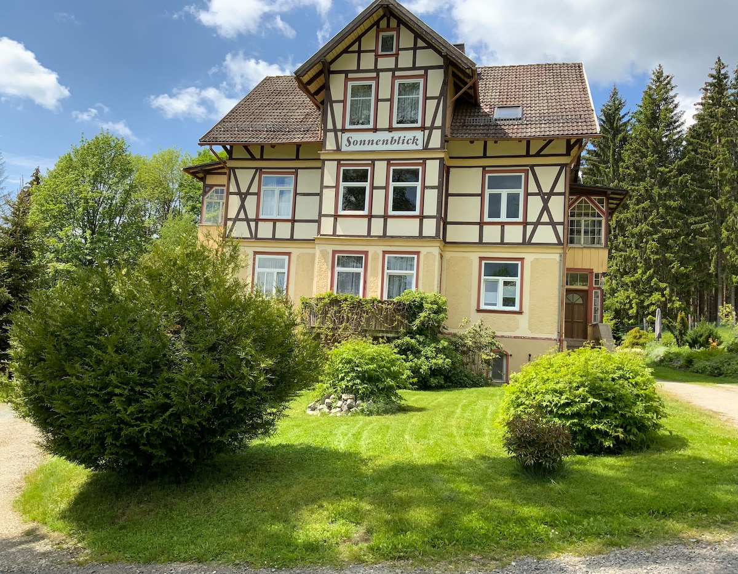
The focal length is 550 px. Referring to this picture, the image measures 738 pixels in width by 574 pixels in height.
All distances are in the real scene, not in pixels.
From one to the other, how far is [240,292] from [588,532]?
5091 millimetres

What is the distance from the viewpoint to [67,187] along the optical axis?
34688mm

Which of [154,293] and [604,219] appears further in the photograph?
[604,219]

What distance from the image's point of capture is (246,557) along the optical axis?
5.38 meters

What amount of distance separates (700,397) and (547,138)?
965cm

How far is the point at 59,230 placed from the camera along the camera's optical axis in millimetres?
35031

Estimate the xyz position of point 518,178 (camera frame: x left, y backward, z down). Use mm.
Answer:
(-5295, -19547, -3827)

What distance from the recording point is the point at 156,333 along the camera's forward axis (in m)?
6.78

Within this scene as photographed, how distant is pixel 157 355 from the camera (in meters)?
6.70

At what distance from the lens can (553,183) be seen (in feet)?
62.6

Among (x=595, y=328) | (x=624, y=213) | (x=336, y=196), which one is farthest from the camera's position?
(x=624, y=213)

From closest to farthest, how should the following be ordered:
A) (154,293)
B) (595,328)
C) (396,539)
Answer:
(396,539)
(154,293)
(595,328)

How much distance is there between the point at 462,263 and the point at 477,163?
3.64 meters

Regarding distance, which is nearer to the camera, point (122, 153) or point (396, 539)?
point (396, 539)

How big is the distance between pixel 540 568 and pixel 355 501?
7.63 feet

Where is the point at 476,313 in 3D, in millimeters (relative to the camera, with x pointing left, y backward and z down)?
(-3810, -19516, 934)

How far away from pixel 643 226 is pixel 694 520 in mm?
30951

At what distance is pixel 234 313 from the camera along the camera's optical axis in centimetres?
716

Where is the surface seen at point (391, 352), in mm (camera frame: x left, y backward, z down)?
(-516, -12719, 1514)

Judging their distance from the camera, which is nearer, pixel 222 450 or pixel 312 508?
pixel 312 508

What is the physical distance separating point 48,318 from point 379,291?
43.5 feet

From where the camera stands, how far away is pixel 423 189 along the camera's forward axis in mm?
19094

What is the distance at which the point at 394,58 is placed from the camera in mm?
19766
